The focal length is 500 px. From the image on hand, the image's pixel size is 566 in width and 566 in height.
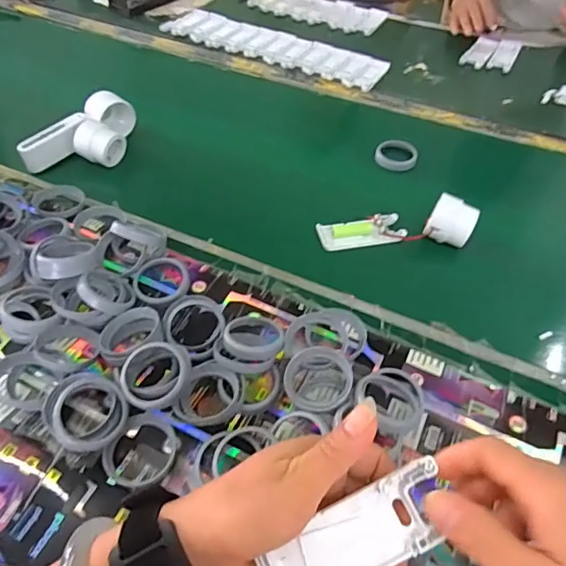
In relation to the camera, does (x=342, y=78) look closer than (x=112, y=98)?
No

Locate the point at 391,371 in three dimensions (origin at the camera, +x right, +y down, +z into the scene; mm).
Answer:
(103, 84, 480)

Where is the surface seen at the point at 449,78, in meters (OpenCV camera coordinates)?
(0.296, -0.365, 0.888)

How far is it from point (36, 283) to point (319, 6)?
0.84 m

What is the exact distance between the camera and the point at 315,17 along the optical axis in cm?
100.5

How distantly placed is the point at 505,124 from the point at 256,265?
508mm

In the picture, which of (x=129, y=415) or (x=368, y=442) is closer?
(x=368, y=442)

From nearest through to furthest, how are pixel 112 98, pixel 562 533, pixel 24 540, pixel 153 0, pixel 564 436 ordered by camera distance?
pixel 562 533 → pixel 24 540 → pixel 564 436 → pixel 112 98 → pixel 153 0

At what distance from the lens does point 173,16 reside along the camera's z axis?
3.299ft

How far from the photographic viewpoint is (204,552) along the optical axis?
25.1 cm

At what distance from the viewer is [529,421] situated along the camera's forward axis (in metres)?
0.46

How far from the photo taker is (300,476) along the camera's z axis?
0.838 ft

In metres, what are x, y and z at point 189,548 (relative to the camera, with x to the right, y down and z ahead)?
(-0.046, 0.132, 0.251)

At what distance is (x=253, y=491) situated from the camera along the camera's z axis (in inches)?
9.78

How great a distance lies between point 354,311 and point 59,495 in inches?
12.50

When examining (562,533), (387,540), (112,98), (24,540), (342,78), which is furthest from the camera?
(342,78)

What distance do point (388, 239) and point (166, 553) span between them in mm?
459

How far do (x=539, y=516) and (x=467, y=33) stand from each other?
0.93 meters

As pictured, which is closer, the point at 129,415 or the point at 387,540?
the point at 387,540

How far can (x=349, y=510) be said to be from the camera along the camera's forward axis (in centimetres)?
27.3

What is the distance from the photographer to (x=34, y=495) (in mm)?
407

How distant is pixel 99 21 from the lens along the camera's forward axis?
98.4 cm

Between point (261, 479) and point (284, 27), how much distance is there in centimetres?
94.9
